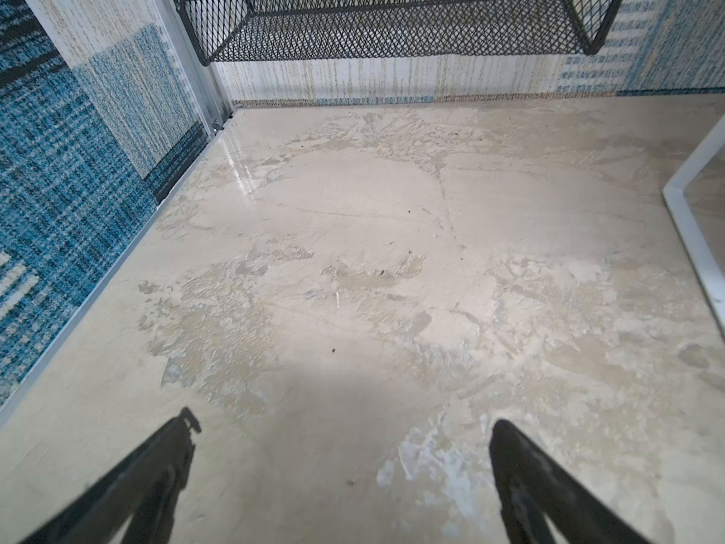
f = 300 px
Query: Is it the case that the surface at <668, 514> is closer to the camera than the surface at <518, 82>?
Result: yes
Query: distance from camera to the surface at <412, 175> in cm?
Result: Estimated at 28.2 cm.
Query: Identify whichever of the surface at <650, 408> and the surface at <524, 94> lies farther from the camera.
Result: The surface at <524, 94> is further away.
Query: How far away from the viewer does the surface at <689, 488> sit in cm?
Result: Roughly 14.4 cm from the viewpoint.
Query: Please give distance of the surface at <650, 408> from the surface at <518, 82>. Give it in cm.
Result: My estimate is 34.1 cm.
